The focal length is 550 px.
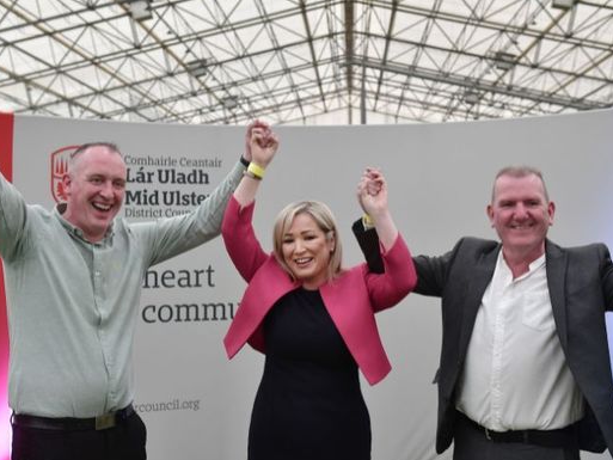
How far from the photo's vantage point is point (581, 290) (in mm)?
1490

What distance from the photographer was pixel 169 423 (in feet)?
9.54

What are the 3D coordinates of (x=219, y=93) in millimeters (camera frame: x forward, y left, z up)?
(17946, 2835, 4430)

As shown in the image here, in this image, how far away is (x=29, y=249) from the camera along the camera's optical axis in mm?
1550

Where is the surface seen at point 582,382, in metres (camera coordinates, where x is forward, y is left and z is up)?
(1.43, -0.72, -0.40)

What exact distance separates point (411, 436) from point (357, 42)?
14.0 meters

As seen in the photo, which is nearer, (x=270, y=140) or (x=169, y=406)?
(x=270, y=140)

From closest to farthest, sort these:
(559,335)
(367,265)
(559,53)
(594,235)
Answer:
1. (559,335)
2. (367,265)
3. (594,235)
4. (559,53)

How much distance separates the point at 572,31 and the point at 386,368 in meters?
11.7

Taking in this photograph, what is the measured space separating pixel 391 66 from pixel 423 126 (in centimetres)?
1407

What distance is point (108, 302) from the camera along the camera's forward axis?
1.60 meters

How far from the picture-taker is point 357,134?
9.82ft

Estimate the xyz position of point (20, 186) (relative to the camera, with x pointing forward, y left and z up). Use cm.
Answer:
(271, 140, 21)

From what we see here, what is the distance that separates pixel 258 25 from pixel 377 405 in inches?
458

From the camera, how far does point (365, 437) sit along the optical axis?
5.48ft

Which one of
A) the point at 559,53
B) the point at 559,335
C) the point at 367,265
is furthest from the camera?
the point at 559,53

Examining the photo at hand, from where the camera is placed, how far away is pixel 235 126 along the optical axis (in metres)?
3.05

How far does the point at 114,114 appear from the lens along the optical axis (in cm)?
1710

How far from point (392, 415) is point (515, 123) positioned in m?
1.68

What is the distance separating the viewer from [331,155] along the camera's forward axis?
301 cm

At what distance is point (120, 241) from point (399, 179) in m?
1.70

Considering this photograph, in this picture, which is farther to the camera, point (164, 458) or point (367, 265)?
point (164, 458)

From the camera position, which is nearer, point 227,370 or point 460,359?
point 460,359
